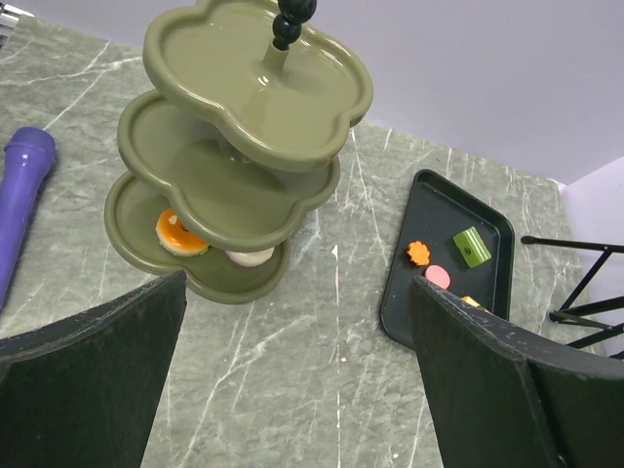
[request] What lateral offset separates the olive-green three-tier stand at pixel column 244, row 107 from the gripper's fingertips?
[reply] left by 5.0 centimetres
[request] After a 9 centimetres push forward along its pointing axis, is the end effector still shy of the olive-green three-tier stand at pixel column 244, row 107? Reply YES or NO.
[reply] YES
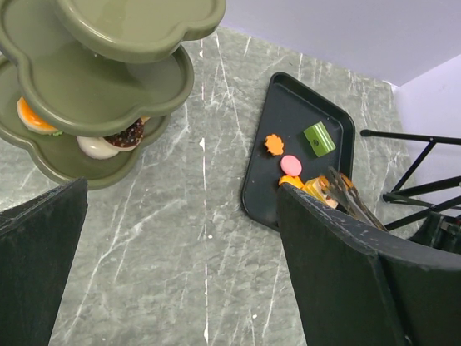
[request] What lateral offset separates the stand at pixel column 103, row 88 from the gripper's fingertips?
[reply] left by 10.2 centimetres
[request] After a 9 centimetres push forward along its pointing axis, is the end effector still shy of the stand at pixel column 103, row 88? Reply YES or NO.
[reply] YES
